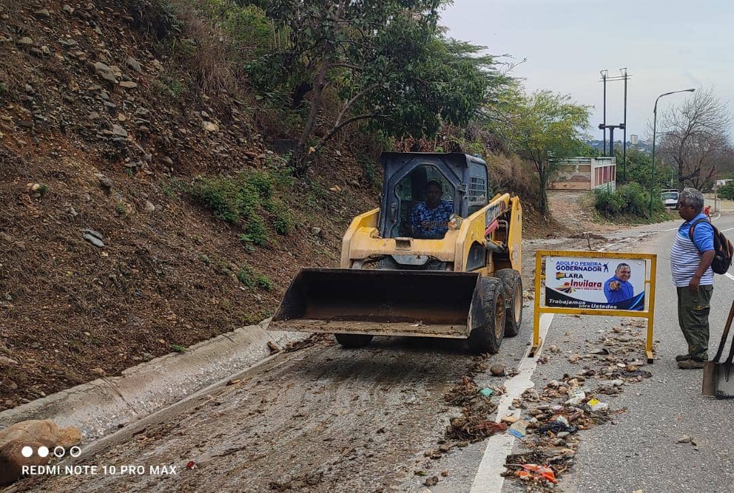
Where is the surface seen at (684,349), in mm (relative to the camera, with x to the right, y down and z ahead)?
(3714, 1204, 8070)

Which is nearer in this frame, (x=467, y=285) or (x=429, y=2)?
(x=467, y=285)

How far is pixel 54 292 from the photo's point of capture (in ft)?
24.5

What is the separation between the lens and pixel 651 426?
5383mm

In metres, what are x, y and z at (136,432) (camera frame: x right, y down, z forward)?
(-1.97, 1.60, 5.91)

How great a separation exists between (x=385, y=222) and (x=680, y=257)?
360 centimetres

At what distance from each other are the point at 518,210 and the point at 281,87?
881 centimetres

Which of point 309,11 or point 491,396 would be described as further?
point 309,11

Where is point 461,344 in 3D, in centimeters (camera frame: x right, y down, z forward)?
(118, 123, 864)

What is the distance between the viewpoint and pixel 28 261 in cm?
762

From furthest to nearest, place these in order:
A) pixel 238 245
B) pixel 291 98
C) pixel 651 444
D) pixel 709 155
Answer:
1. pixel 709 155
2. pixel 291 98
3. pixel 238 245
4. pixel 651 444

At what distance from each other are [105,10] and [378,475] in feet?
41.0

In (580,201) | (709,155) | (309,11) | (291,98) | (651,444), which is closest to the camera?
(651,444)

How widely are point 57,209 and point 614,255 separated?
22.5 feet

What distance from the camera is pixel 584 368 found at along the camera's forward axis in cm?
727

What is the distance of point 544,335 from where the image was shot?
9188 millimetres

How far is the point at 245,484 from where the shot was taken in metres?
4.61

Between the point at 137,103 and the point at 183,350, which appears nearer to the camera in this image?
the point at 183,350

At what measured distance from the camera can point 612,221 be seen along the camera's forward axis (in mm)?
43875

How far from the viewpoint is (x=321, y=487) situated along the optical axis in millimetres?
4488

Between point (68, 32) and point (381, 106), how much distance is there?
6.71 m

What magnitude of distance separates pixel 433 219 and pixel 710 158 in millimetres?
70174

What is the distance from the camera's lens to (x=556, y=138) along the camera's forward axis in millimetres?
37312
